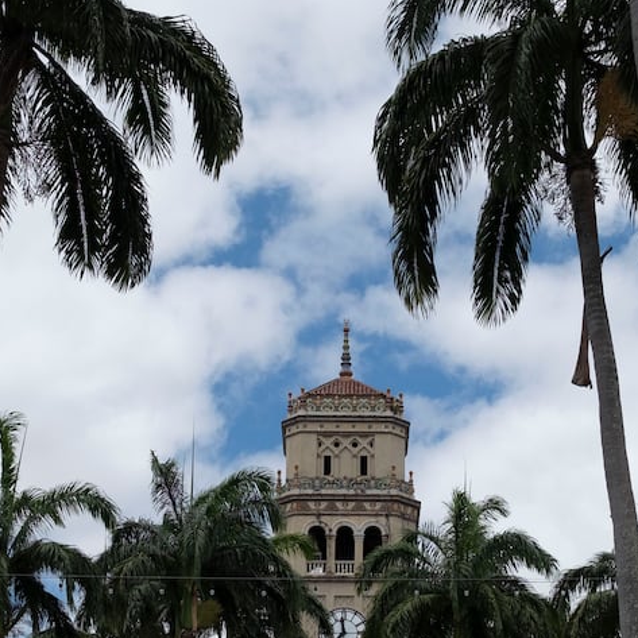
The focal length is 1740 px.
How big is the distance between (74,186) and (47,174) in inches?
16.5

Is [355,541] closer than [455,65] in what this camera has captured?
No

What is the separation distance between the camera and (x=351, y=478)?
7538cm

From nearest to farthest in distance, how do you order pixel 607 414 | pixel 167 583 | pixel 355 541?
pixel 607 414 < pixel 167 583 < pixel 355 541

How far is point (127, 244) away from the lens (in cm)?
2557

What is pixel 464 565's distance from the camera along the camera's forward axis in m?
41.3

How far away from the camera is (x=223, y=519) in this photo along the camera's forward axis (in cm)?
4086

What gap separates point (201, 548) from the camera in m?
39.9

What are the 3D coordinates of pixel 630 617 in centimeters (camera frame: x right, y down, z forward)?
(373, 357, 2066)

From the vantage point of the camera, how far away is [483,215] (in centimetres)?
2645

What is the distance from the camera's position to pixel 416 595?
40873mm

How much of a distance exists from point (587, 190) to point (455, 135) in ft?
8.21

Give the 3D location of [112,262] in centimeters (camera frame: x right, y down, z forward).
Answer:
(-303, -82, 2573)

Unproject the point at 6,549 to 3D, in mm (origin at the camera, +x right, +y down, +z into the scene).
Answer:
(-7144, 5260, 39581)

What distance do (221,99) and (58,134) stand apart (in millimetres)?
2346

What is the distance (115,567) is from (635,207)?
18989 mm

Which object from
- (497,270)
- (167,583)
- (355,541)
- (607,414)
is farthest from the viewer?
(355,541)

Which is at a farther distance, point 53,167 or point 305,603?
point 305,603

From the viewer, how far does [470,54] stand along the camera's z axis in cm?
2429

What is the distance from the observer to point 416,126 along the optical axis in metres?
25.0

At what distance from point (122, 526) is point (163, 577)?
7.94 feet

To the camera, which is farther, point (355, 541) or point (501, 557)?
point (355, 541)

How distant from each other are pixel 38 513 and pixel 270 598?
228 inches
